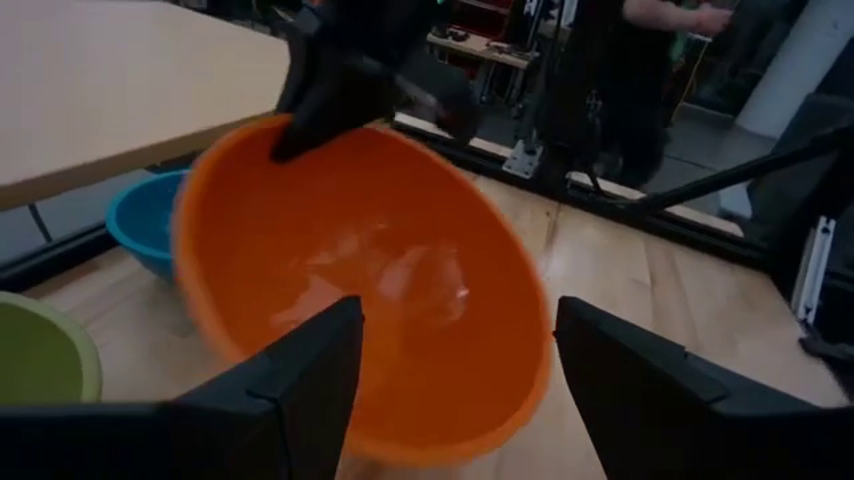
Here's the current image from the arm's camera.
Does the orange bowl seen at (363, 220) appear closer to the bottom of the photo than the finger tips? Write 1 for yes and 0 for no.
0
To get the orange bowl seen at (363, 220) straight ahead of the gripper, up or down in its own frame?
down
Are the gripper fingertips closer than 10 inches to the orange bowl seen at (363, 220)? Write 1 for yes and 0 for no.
1
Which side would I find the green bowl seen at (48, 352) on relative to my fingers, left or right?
left
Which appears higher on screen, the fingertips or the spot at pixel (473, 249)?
the spot at pixel (473, 249)
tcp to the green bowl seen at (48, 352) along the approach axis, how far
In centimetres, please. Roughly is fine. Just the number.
11
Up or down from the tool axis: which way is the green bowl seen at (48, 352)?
down
